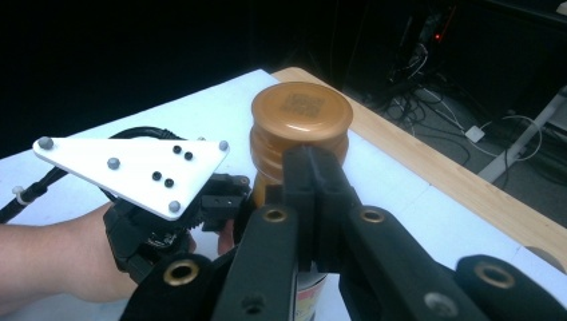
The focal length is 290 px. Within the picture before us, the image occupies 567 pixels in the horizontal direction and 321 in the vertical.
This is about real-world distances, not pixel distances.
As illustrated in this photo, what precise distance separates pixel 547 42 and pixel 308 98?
5.392 ft

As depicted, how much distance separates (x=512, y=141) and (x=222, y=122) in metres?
1.588

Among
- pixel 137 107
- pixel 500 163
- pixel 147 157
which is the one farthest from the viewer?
pixel 500 163

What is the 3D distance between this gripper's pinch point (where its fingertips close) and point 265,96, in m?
0.036

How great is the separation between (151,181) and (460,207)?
15.17 inches

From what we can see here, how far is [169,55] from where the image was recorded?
88.7 cm

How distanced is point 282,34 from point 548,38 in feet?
3.688

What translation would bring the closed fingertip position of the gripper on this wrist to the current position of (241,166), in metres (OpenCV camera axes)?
(-0.068, 0.002, 0.301)

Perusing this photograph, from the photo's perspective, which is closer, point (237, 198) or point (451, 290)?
point (451, 290)

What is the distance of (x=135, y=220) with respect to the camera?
15.7 cm

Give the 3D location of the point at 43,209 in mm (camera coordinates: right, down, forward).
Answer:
(-287, 59, 346)

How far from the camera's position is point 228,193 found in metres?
0.219

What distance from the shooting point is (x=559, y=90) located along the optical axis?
1.212m

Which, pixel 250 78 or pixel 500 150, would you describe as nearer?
pixel 250 78

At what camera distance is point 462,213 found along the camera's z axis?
1.234ft

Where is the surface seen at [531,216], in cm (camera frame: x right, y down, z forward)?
(34.7, 7.8, 40.3)

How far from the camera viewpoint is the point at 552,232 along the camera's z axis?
0.385 metres

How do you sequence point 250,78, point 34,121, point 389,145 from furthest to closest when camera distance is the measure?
point 34,121, point 250,78, point 389,145

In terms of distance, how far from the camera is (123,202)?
0.156 m

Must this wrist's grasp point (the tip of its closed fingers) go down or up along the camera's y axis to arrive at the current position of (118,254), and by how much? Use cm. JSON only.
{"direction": "down", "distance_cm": 4.4}

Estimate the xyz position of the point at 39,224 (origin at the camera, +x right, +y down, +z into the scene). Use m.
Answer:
(-0.281, 0.074, 0.333)

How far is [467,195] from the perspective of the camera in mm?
422

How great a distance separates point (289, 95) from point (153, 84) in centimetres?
90.0

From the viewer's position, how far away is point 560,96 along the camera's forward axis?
1.202 meters

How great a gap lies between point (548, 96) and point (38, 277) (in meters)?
1.748

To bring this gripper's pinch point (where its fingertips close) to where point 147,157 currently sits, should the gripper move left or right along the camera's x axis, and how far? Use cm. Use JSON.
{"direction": "left", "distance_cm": 7.9}

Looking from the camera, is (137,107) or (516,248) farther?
(137,107)
